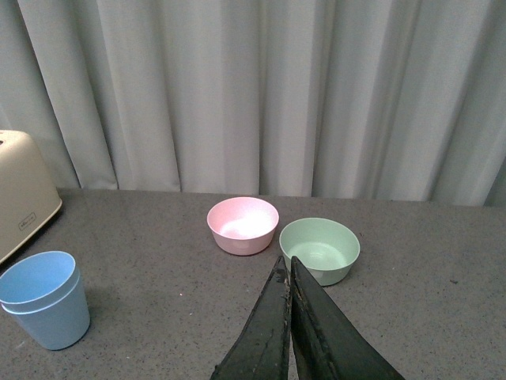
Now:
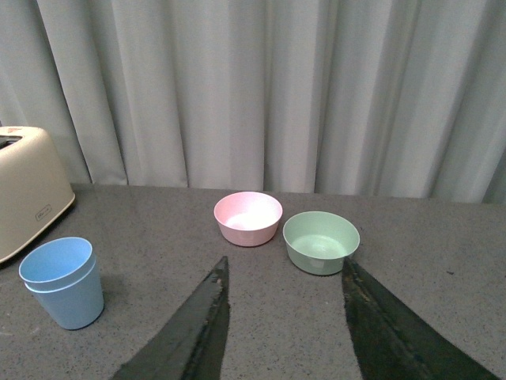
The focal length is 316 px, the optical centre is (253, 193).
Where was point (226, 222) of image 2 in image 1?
[220, 230]
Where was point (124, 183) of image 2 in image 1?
[114, 187]
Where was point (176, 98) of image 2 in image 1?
[167, 99]
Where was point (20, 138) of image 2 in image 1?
[1, 142]
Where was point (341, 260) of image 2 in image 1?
[341, 269]
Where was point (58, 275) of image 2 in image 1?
[40, 292]
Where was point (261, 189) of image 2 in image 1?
[256, 193]
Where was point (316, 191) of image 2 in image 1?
[314, 195]
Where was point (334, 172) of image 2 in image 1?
[332, 174]
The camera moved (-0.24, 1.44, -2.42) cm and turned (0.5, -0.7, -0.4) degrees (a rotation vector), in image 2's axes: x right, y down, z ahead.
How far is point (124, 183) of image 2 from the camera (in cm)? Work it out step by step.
Same point in image 1: (114, 187)
Lens distortion: small
Without the rotation = (114, 187) rotated by (-0.5, 0.7, 0.4) degrees = (119, 189)
Parallax in y = 189 − 183 = 6 px, too small to triangulate
Depth ≈ 73.1 cm
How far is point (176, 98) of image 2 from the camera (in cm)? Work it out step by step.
Same point in image 1: (167, 99)
Lens distortion: small
Without the rotation = (167, 99) rotated by (-0.5, 0.7, 0.4) degrees = (172, 102)
Parallax in x = 172 − 176 = -4 px, too small to triangulate
Depth ≈ 61.8 cm
